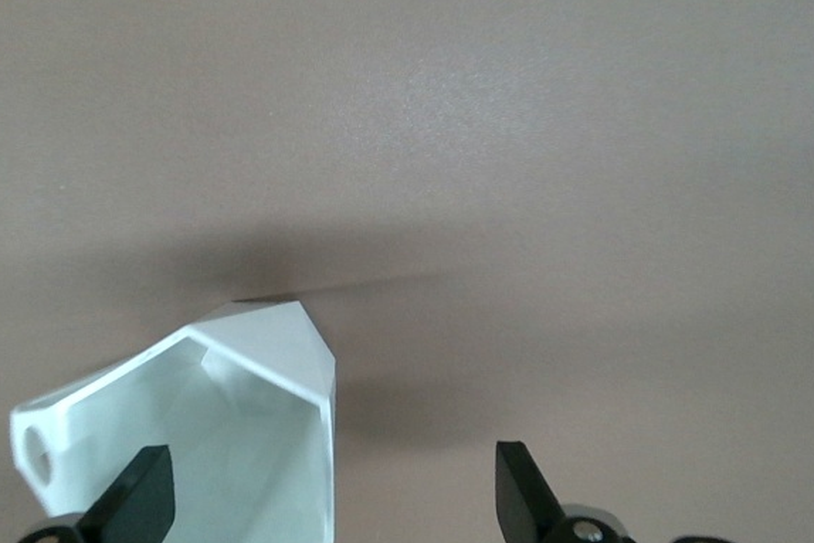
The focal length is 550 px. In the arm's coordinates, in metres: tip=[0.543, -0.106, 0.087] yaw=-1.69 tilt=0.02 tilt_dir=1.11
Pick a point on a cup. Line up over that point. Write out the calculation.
Cup: at (219, 458)
Spot straight below the gripper: (349, 359)
Offset right in the picture: about -0.051 m
Offset up in the picture: about -0.027 m
Picture right, in the arm's axes = (cos(yaw), sin(yaw)) = (cos(-1.69), sin(-1.69)) = (-0.119, -0.993)
Picture up, in the arm's axes = (-sin(yaw), cos(yaw)) = (0.993, -0.119)
Move = offset right * picture right + offset up * picture up = -0.051 * (-0.119, -0.993) + (-0.027) * (0.993, -0.119) = (-0.021, 0.054) m
Goal = tip + move = (0.543, -0.106) + (-0.021, 0.054) = (0.522, -0.052) m
Length of the move = sqrt((-0.021)^2 + 0.054^2) = 0.058 m
Already lined up (within 0.02 m)? 0.058 >= 0.02, so no
